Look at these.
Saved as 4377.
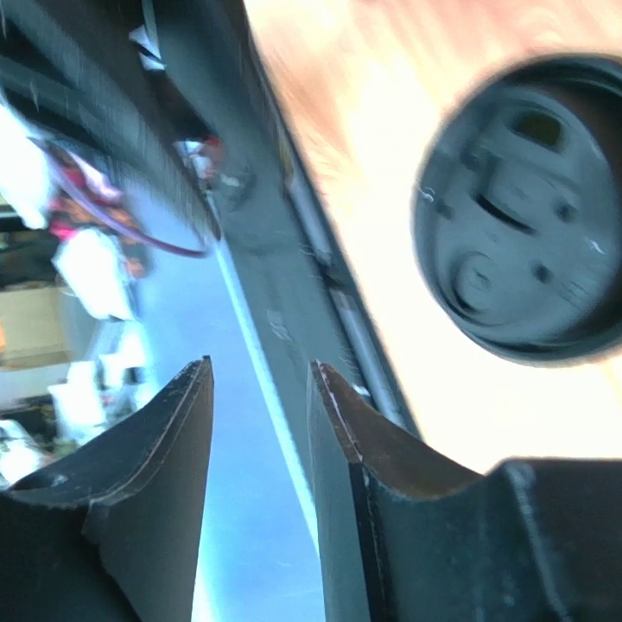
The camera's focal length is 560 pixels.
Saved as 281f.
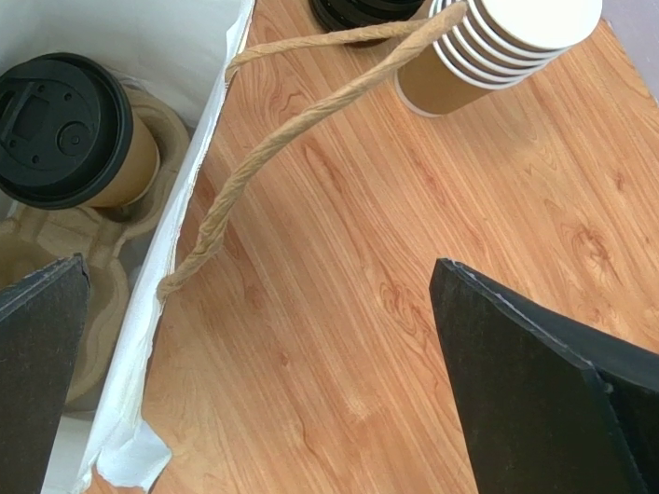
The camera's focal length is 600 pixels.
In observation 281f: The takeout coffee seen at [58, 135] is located twenty-one centimetres from the end effector's fingertips.
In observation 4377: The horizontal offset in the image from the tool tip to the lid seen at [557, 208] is eight centimetres to the right.
